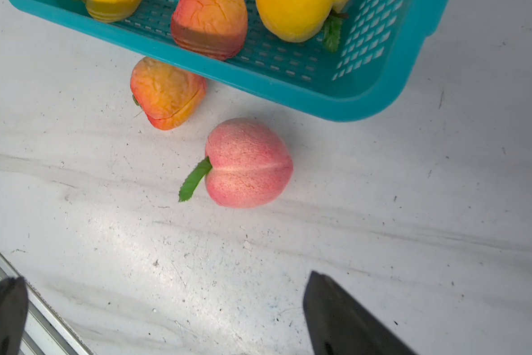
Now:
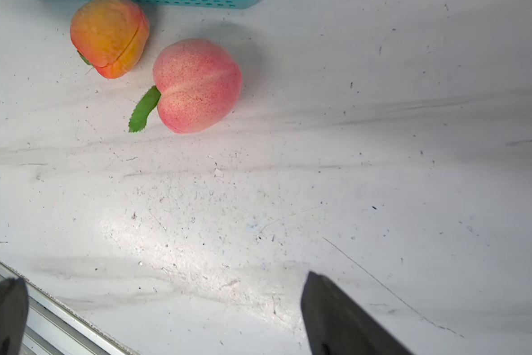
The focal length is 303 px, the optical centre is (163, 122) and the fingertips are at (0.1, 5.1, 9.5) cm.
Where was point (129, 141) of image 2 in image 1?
[164, 189]
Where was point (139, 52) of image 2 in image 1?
[192, 110]
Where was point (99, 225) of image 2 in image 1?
[119, 261]
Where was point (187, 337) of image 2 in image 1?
out of view
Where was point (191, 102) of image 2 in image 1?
[243, 187]
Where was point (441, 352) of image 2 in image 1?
out of view
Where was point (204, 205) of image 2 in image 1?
[227, 273]
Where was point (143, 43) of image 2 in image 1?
[197, 103]
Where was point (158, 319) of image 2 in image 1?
out of view
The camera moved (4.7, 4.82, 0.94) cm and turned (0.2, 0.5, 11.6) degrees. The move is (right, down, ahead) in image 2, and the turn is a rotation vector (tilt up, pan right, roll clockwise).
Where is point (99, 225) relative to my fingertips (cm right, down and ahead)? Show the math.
Match in image 1: (119, 261)
Lens distortion: small
Corrected for the turn = (119, 261) rotated by (-0.2, -0.5, -11.6) degrees = (145, 269)
Disparity in x = 145 - 99 = 46 px
Pixels from centre = 145 - 163 = -18 px
Depth = (focal length * move right - pixels from centre * move ahead) / disparity = (303 * 4.7 - (-18) * 0.94) / 46 = (1424.1 - (-16.92)) / 46 = 1441.02 / 46 = 31.3 cm
Right of the camera: about -6.6 cm
Down from the camera: about 9.9 cm
From the fingertips = (right, down, depth) - fingertips = (-6.6, 9.9, 31.3) - (0.1, 5.1, 9.5) = (-6.7, 4.8, 21.8) cm
Between the fingers? no
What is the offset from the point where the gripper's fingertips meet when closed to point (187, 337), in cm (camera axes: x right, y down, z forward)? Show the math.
Match in image 1: out of view, so can't triangulate
Estimated depth: about 27.3 cm
Right of the camera: about 2.2 cm
Down from the camera: about 18.1 cm
From the fingertips = (right, down, depth) - fingertips = (2.2, 18.1, 27.3) - (0.1, 5.1, 9.5) = (2.1, 13.0, 17.8) cm
Between the fingers? no
